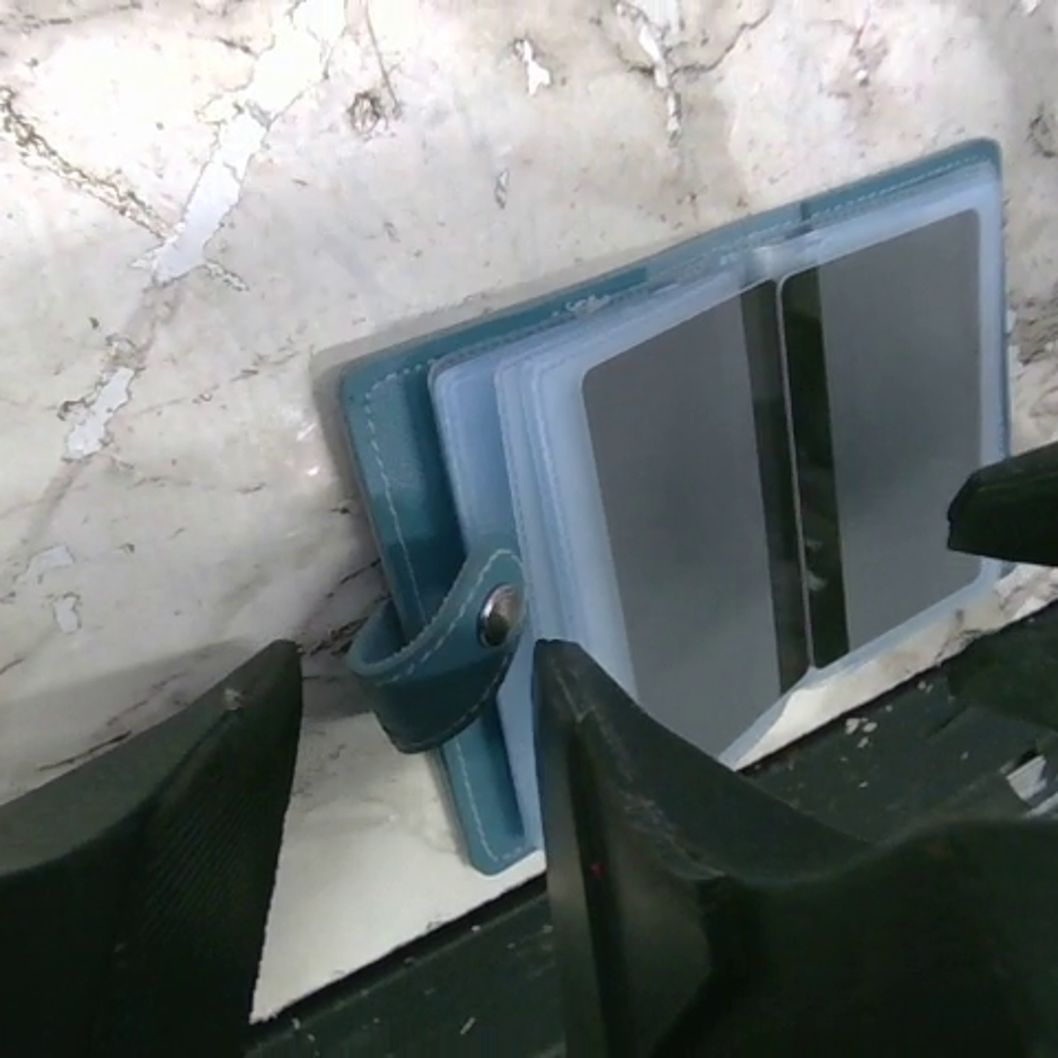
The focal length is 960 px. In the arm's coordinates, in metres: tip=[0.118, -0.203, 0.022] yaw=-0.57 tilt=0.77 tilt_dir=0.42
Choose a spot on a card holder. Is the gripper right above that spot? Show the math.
Card holder: at (483, 430)
Spot straight below the gripper: (416, 659)
Error right in the image ≈ 0.009 m
Error up in the image ≈ 0.036 m
Image right, in the arm's axes = (cos(yaw), sin(yaw)) = (cos(-0.57), sin(-0.57)) = (0.842, -0.540)
Image up, in the arm's axes = (-sin(yaw), cos(yaw)) = (0.540, 0.842)
Move = error right × image right + error up × image up = 0.009 × (0.842, -0.540) + 0.036 × (0.540, 0.842) = (0.027, 0.025) m
Target = tip + move = (0.118, -0.203) + (0.027, 0.025) = (0.145, -0.178) m
Length of the move = √(0.027² + 0.025²) = 0.037 m
Lined up (within 0.02 m)? 0.037 ≥ 0.02, so no
